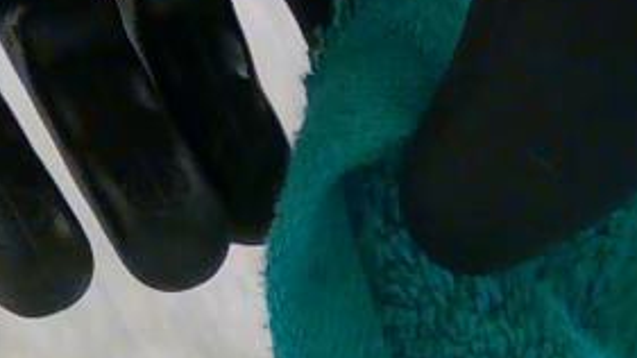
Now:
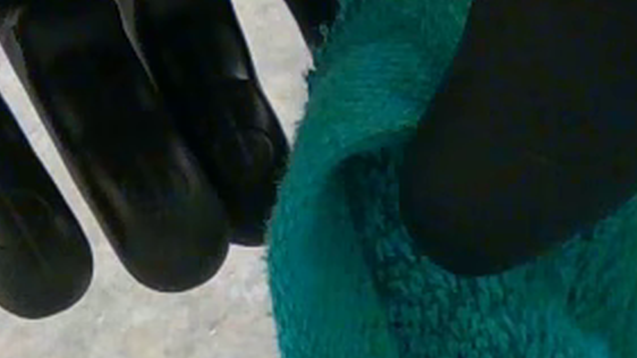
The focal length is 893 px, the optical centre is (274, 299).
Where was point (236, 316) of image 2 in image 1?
out of view
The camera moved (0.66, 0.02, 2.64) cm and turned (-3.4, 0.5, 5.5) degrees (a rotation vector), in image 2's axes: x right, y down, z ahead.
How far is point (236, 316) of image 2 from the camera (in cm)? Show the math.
Match in image 1: out of view, so can't triangulate
Estimated depth ~ 64.7 cm
